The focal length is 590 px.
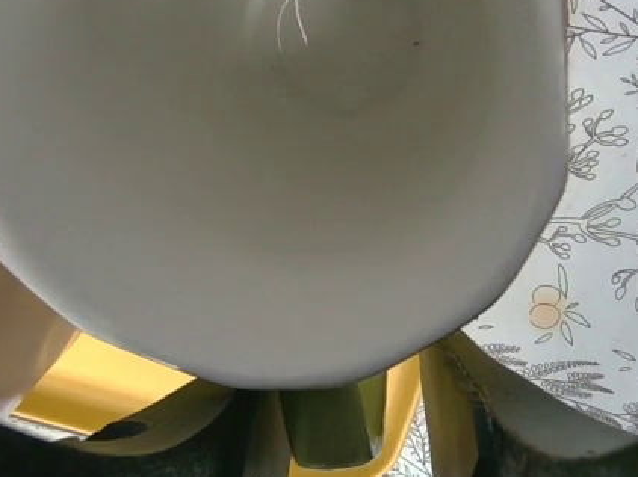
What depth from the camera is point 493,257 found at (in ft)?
0.282

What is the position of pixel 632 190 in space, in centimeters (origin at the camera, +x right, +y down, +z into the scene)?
(9.9, -1.5, 18.0)

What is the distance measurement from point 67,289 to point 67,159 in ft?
0.062

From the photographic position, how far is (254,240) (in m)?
0.095

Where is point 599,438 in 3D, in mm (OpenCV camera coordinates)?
(33, 24, 67)

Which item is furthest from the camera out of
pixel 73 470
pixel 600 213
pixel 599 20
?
pixel 600 213

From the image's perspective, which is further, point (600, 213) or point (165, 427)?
point (600, 213)

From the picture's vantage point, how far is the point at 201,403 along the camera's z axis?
0.289ft

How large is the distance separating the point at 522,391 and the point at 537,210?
0.093ft

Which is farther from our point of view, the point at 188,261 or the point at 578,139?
the point at 578,139

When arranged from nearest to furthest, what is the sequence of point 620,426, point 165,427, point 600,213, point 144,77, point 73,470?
point 73,470 < point 165,427 < point 144,77 < point 600,213 < point 620,426

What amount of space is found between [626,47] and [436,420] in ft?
0.398

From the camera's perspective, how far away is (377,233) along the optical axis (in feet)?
0.314

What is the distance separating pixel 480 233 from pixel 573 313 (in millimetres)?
132

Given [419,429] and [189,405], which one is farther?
[419,429]

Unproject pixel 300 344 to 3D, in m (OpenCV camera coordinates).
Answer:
(-0.003, 0.016, 0.088)

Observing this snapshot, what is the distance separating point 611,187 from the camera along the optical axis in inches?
7.11

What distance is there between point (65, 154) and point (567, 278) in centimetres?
16.4

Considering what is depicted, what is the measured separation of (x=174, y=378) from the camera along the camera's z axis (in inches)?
9.37

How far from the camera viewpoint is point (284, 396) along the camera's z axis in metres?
0.118

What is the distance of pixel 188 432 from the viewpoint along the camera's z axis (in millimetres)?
75

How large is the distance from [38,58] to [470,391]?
7.9 cm

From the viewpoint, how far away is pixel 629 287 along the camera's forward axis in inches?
7.58
